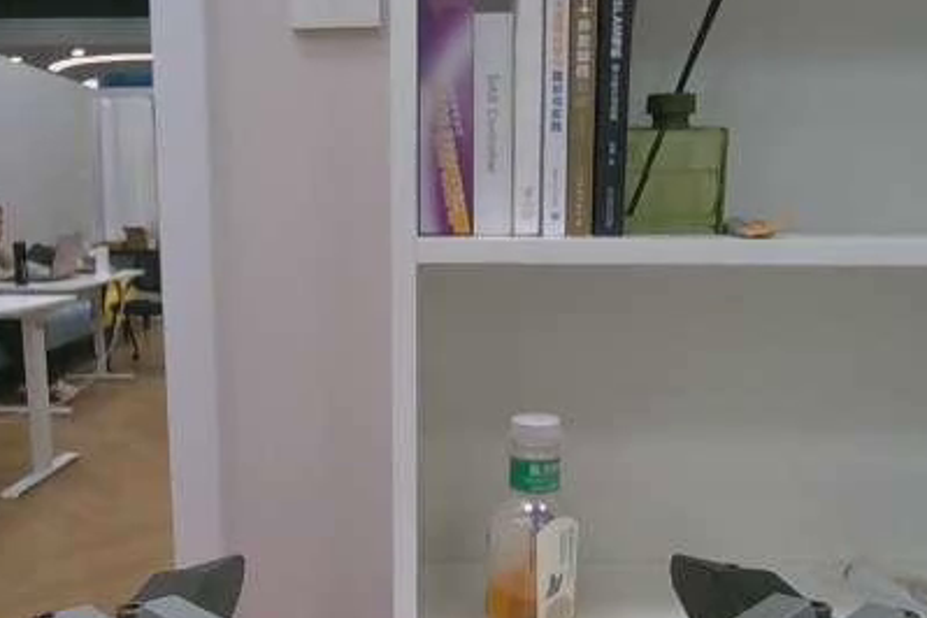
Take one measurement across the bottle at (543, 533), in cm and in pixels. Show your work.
Actual span ≈ 7.0 cm
Edge pixels: (488, 532), (577, 534)
Apparent span = √((577 − 488)² + (534 − 532)²) = 89 px
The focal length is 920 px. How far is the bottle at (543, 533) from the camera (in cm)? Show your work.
Depth = focal length × actual span / apparent span = 920 × 7.0 / 89 = 72.4 cm
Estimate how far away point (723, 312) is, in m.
0.910
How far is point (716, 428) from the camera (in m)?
0.932
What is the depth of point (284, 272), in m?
0.924
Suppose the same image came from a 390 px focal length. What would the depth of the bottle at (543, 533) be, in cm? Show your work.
Depth = focal length × actual span / apparent span = 390 × 7.0 / 89 = 30.7 cm
